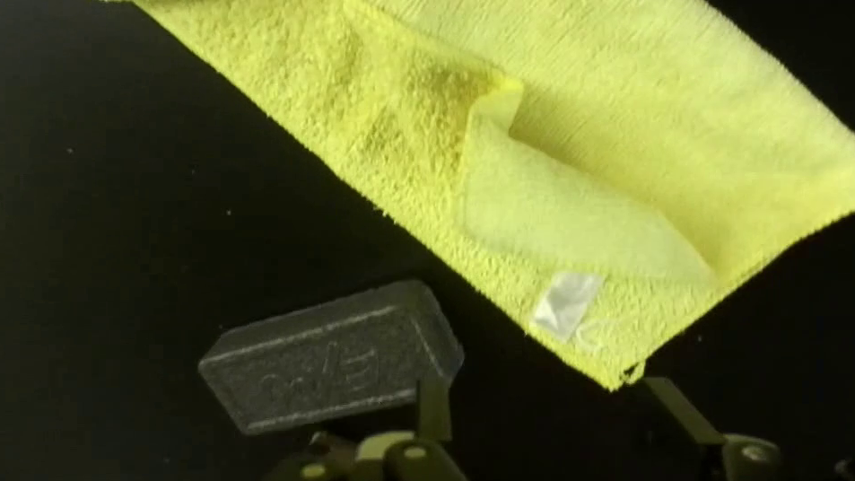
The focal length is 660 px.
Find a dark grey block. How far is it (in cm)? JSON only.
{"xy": [332, 363], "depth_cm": 31.5}
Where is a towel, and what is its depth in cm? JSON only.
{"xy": [655, 153], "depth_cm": 24.2}
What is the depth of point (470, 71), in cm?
24.2
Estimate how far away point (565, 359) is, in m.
0.291
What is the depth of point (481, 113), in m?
0.243
